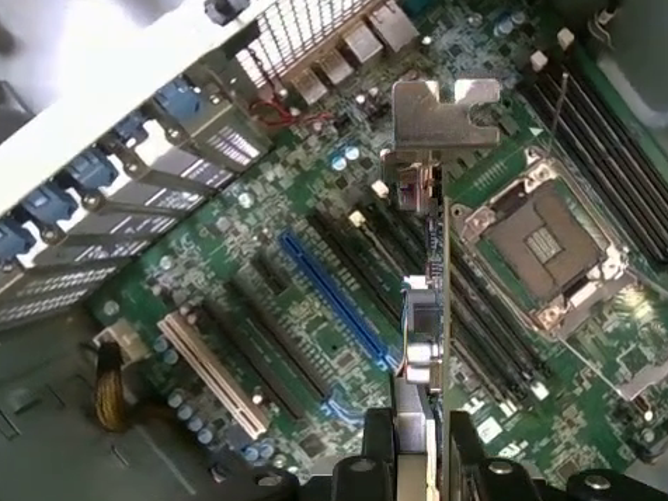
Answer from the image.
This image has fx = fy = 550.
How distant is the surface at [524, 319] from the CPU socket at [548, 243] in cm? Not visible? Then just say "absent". about 4.7 cm
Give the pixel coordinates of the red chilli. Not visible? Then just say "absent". absent
